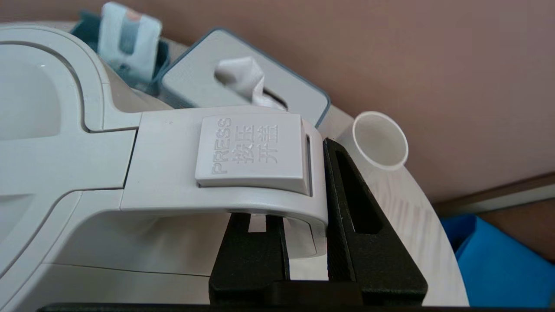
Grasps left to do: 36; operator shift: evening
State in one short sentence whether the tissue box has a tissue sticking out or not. A white tissue is sticking out of the box.
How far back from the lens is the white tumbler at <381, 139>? Somewhere near 34.9 cm.
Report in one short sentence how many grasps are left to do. There are 36 grasps left to do.
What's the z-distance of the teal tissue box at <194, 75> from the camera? 30.0 cm from the camera.
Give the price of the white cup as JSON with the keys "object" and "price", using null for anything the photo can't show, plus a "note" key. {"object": "white cup", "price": null, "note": "The price can't be told from the photo."}
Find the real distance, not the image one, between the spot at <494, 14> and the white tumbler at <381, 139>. About 18.3 cm, straight-line.
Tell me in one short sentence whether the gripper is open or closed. The gripper is partly open, with its black fingers around the edge of a white appliance.
